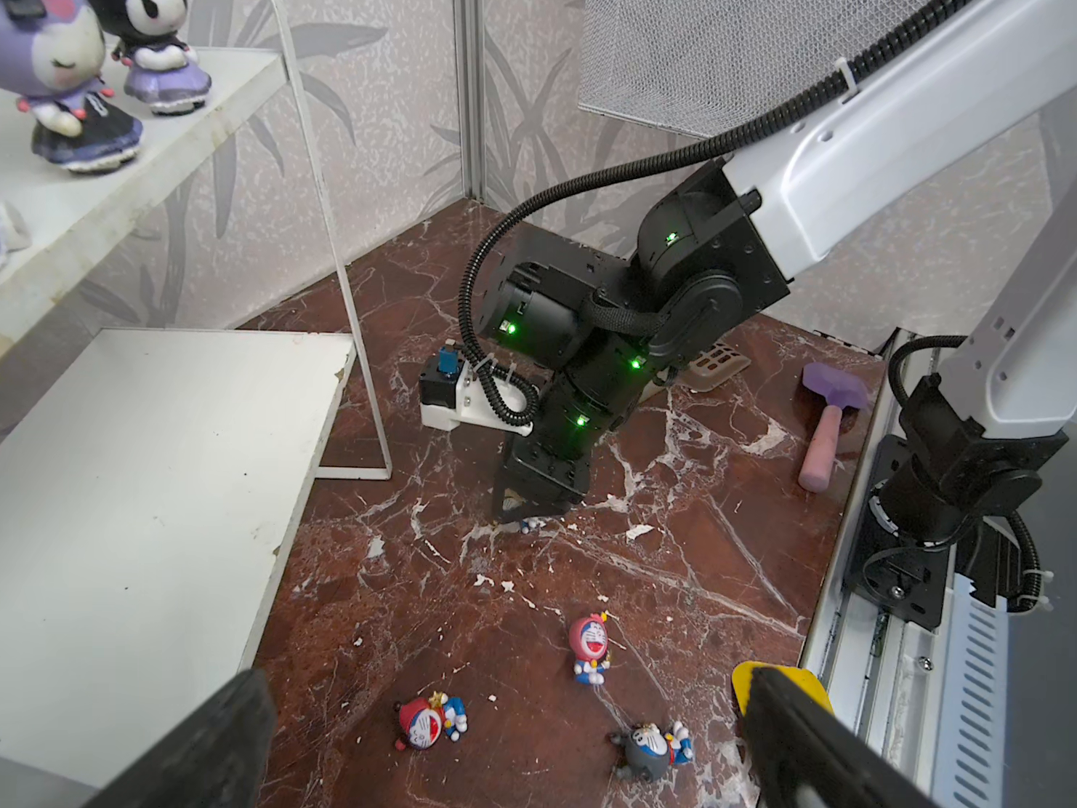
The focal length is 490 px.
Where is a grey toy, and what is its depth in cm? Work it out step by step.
Pixel: (653, 750)
Opposite edges: (622, 757), (692, 745)
Size in pixels = √((692 - 622)² + (757 - 745)²) = 71 px
Actual size ≈ 4.9 cm
Depth = focal length · actual size / size in pixels = 490 · 4.9 / 71 = 33.8 cm
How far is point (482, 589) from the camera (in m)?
0.421
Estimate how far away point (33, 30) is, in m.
0.125
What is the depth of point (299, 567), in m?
0.432
